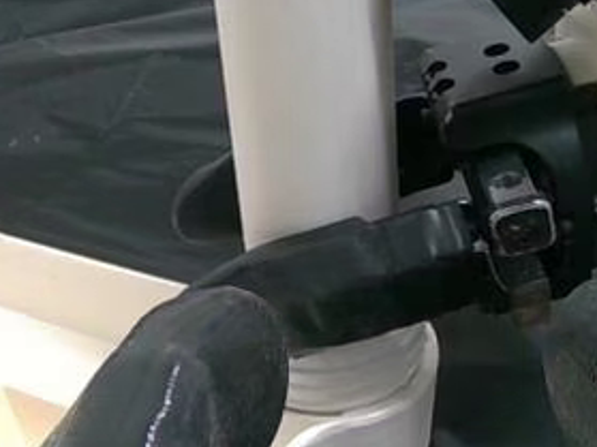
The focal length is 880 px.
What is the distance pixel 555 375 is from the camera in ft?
0.323

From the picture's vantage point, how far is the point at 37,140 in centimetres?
44.0

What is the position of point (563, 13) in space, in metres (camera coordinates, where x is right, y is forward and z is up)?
(0.046, 0.152, 0.036)

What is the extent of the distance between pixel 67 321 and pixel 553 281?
0.136m

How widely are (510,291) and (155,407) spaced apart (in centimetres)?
12.1

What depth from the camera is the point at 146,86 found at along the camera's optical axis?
48.5cm

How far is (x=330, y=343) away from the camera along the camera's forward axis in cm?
18.3

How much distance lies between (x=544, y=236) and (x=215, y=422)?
4.54 inches

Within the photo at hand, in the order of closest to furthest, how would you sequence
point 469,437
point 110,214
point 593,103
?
point 593,103 < point 469,437 < point 110,214

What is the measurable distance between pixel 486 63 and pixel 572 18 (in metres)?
0.022

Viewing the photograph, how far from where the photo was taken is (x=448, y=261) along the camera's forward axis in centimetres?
17.6

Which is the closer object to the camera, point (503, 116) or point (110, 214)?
point (503, 116)

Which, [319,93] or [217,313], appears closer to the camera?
[217,313]

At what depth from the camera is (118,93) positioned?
0.484 meters

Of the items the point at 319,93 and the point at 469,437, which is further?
the point at 469,437

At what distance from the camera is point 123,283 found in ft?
0.771

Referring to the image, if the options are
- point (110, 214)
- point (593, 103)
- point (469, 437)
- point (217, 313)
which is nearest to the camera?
point (217, 313)

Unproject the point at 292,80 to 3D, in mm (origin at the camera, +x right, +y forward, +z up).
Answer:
(-1, 180, 29)

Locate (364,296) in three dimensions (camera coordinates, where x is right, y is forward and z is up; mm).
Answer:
(14, 176, -15)

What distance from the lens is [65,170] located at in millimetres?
401

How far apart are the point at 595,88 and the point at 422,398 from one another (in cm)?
9.0

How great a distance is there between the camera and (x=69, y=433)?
2.72 inches
